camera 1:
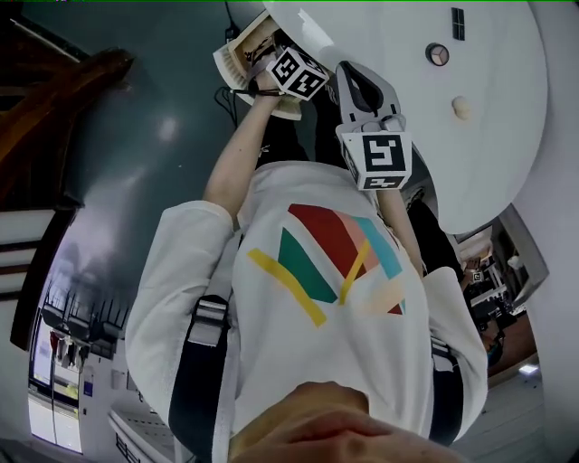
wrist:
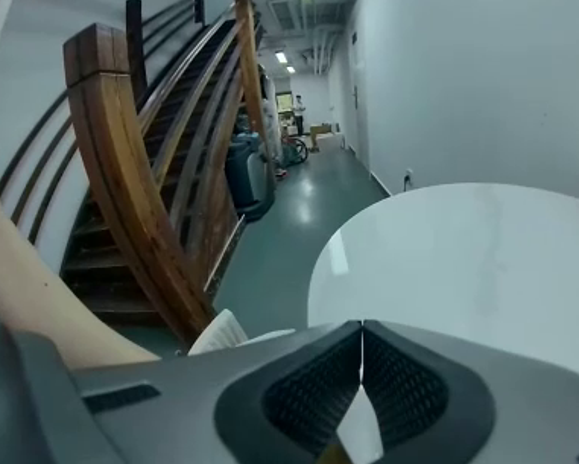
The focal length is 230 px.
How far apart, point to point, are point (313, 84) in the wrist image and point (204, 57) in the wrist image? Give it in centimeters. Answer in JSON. {"value_cm": 227.4}
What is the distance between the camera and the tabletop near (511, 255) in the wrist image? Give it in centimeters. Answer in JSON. {"value_cm": 20.0}
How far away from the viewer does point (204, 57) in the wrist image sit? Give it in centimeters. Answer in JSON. {"value_cm": 256.7}
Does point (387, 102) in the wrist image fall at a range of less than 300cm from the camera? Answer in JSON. {"value": true}
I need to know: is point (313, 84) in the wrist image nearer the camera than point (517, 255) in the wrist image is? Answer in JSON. {"value": false}
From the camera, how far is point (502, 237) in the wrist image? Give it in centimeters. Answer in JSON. {"value_cm": 22.6}
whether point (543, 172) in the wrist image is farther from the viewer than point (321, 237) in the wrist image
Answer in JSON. {"value": false}
